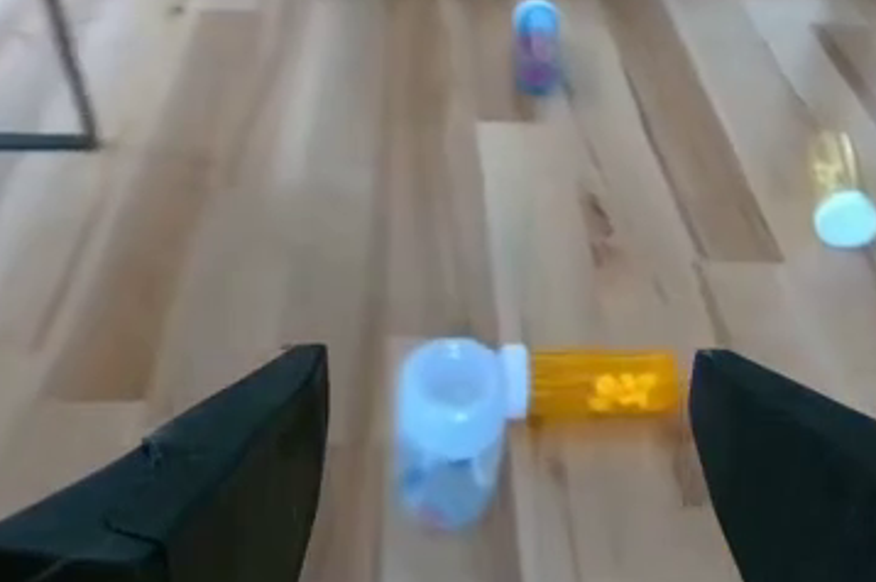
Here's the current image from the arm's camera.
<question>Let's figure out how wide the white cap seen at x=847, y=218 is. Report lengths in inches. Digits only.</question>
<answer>1.1</answer>
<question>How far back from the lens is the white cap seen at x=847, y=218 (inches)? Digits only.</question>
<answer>14.1</answer>
